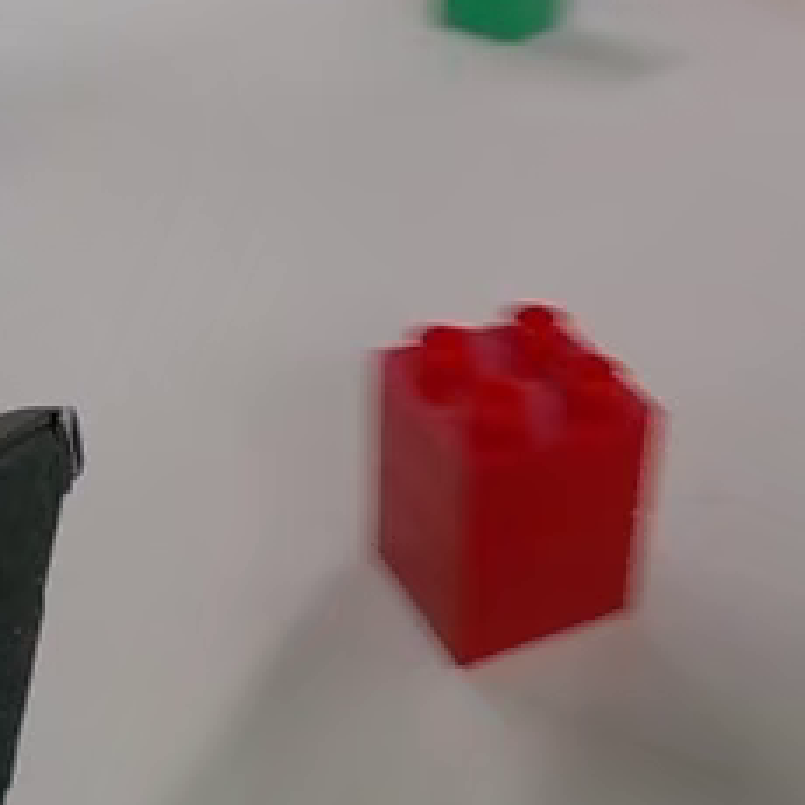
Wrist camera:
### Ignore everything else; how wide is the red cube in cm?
The red cube is roughly 4.1cm across.

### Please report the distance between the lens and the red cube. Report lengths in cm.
The red cube has a depth from the camera of 18.6cm.

